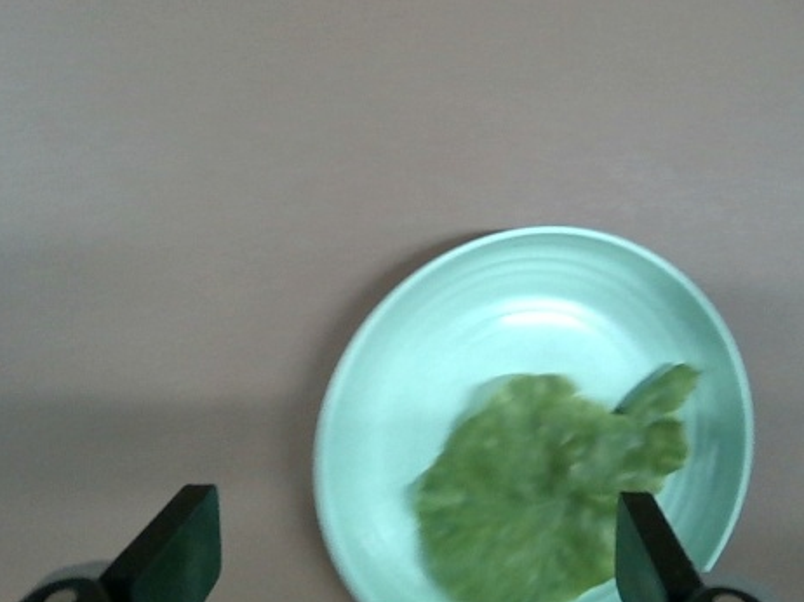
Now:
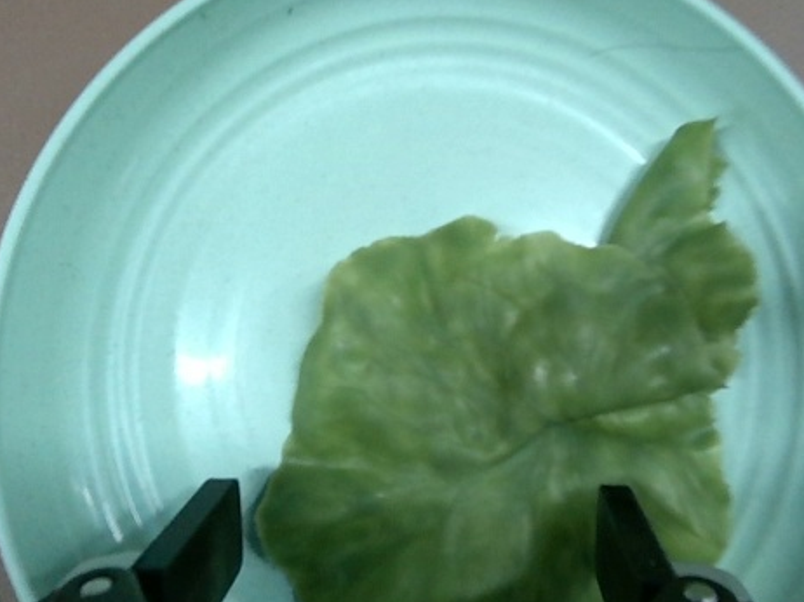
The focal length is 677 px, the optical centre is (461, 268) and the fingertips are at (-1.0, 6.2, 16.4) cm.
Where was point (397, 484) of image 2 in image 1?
[486, 498]
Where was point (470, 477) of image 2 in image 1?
[523, 506]
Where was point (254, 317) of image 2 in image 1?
[446, 393]
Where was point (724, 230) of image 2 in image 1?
[681, 427]
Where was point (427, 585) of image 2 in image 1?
[486, 548]
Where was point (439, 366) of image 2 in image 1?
[528, 448]
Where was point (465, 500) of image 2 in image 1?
[517, 515]
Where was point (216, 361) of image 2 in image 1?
[421, 408]
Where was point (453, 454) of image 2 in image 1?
[520, 492]
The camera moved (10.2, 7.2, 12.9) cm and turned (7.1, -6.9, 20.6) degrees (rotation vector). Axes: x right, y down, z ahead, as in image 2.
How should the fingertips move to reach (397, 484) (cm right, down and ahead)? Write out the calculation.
In image 1: (486, 498)
Lens distortion: small
Without the rotation = (486, 498) rotated by (-7.1, 6.9, -20.6) degrees = (671, 559)
Shift in x = 671 − 397 = 274 px
Pixels from centre = 671 − 461 = 210 px
Depth = (focal length × move right − pixels from centre × move ahead) / shift = (677 × 10.2 − 210 × 12.9) / 274 = (6905.4 − 2709) / 274 = 4196.4 / 274 = 15.3 cm
Right of the camera = (x − centre x) × depth / focal length = (397 − 461) × 15.3 / 677 = -1.4 cm
Down from the camera = (y − centre y) × depth / focal length = (484 − 268) × 15.3 / 677 = 4.9 cm
From the fingertips = (right, down, depth) − fingertips = (-1.4, 4.9, 15.3) − (-1.0, 6.2, 16.4) = (-0.4, -1.3, -1.1) cm
Between the fingers? maybe
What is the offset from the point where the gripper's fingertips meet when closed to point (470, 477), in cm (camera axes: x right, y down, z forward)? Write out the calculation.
In image 1: (523, 506)
Lens distortion: small
Without the rotation = (523, 506) rotated by (-7.1, 6.9, -20.6) degrees = (713, 555)
Shift in x = 713 − 470 = 243 px
Pixels from centre = 713 − 461 = 252 px
Depth = (focal length × move right − pixels from centre × move ahead) / shift = (677 × 10.2 − 252 × 12.9) / 243 = (6905.4 − 3250.8) / 243 = 3654.6 / 243 = 15.0 cm
Right of the camera = (x − centre x) × depth / focal length = (470 − 461) × 15.0 / 677 = 0.2 cm
Down from the camera = (y − centre y) × depth / focal length = (477 − 268) × 15.0 / 677 = 4.6 cm
From the fingertips = (right, down, depth) − fingertips = (0.2, 4.6, 15.0) − (-1.0, 6.2, 16.4) = (1.2, -1.6, -1.4) cm
Between the fingers? maybe
